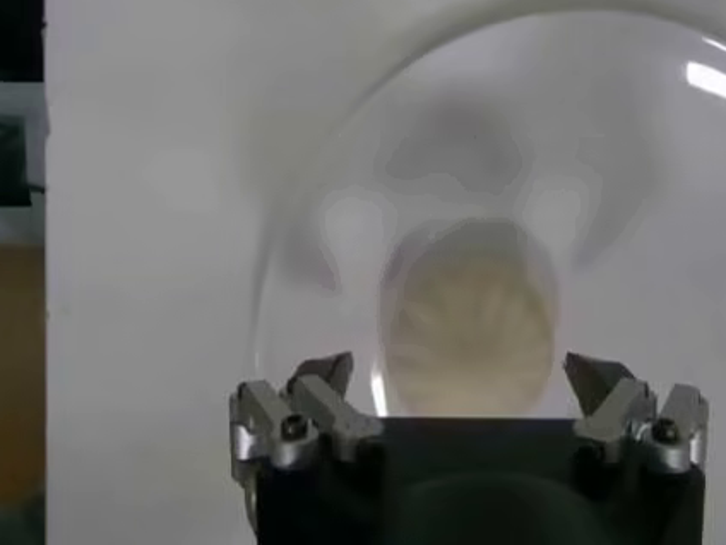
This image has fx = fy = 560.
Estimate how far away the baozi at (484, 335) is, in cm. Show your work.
True span: about 7.9 cm
Edges: (389, 335), (552, 335)
Apparent span = 552 - 389 = 163 px
Distance from the camera = focal length * true span / apparent span = 560 * 7.9 / 163 = 27.1 cm
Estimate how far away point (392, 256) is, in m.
0.268
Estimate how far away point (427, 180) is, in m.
0.268
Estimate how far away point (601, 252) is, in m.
0.278
